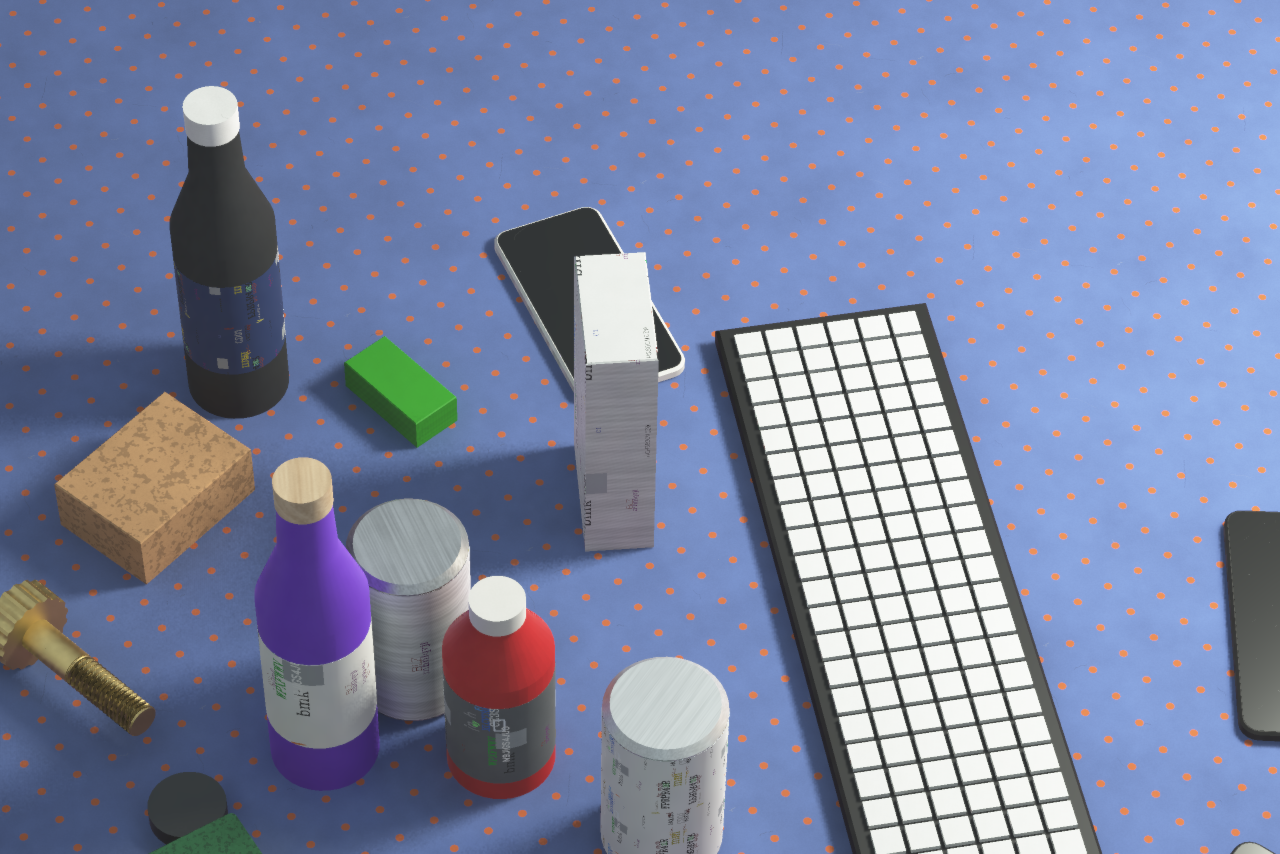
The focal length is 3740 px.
### How far is the cap at (x=184, y=805) from where the picture was taken (feet)?
6.6 ft

### What's the depth of the point at (x=233, y=67) in this frame (feet)?
7.9 ft

### Give the depth of the box at (x=615, y=400) relative to the camera. Answer in feet.
6.7 ft

### How far away from the viewer does the bottle at (x=315, y=639) sit (feet)?
6.4 ft

### What's the distance from my viewpoint to the point at (x=1190, y=219) (feet)?
7.6 ft

### How far away does the point at (x=338, y=427) sit from the point where this was shot (feet)?
7.2 ft

### In this image, is the point at (x=126, y=752) over 3 ft away from the camera? Write 1 for yes and 0 for no.
1

